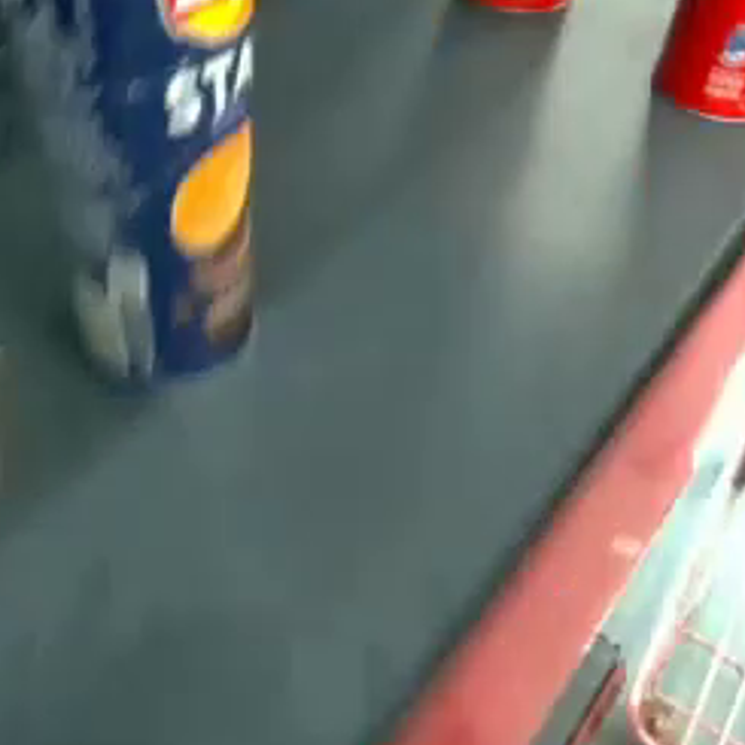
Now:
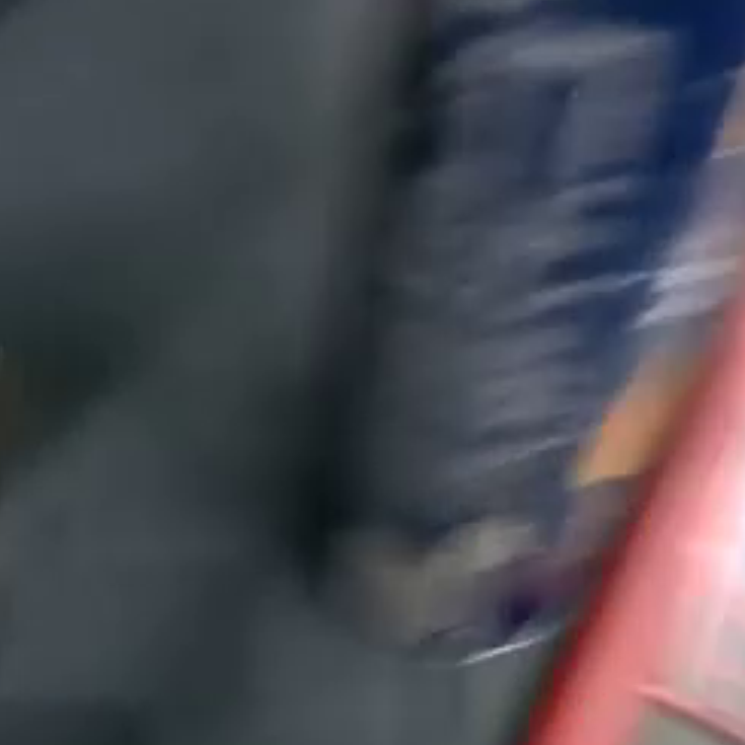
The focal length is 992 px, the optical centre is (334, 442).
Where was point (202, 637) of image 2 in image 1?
[185, 600]
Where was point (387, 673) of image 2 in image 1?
[318, 642]
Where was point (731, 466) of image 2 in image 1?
[630, 519]
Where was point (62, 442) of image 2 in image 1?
[105, 445]
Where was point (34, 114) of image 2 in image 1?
hidden
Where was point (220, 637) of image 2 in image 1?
[199, 601]
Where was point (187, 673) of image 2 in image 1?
[170, 625]
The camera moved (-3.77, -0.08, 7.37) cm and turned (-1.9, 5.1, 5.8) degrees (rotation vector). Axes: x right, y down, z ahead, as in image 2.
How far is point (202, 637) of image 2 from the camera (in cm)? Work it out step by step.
In image 1: (185, 600)
Lens distortion: small
Corrected for the turn = (185, 600) rotated by (1.9, -5.1, -5.8) degrees = (110, 588)
Disparity in x = 110 - 202 = -92 px
Pixels from centre = 110 - 334 = -224 px
Depth = (focal length * move right - pixels from centre * move ahead) / disparity = (992 * (-3.77) - (-224) * 7.37) / (-92) = (-3739.84 - (-1650.88)) / (-92) = -2088.96 / (-92) = 22.7 cm
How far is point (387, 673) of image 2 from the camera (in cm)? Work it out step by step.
In image 1: (318, 642)
Lens distortion: small
Corrected for the turn = (318, 642) rotated by (1.9, -5.1, -5.8) degrees = (248, 614)
Disparity in x = 248 - 387 = -139 px
Pixels from centre = 248 - 334 = -86 px
Depth = (focal length * move right - pixels from centre * move ahead) / disparity = (992 * (-3.77) - (-86) * 7.37) / (-139) = (-3739.84 - (-633.82)) / (-139) = -3106.02 / (-139) = 22.3 cm
